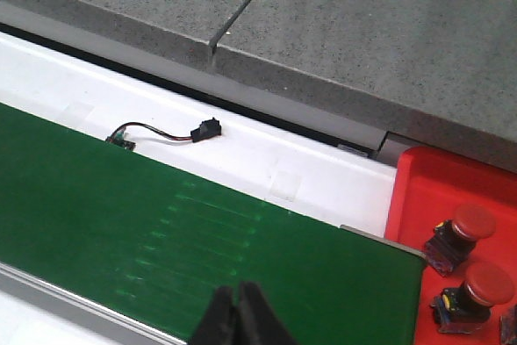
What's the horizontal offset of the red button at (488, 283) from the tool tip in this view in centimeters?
right 20.3 cm
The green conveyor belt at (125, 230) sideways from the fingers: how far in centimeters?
left 9.6 cm
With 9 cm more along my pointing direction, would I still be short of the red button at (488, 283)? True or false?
true
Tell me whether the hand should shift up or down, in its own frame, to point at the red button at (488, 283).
down
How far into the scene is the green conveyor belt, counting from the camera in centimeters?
around 36.8 cm
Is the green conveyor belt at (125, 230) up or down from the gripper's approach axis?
down
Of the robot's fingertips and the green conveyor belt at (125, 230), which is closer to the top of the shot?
the green conveyor belt at (125, 230)
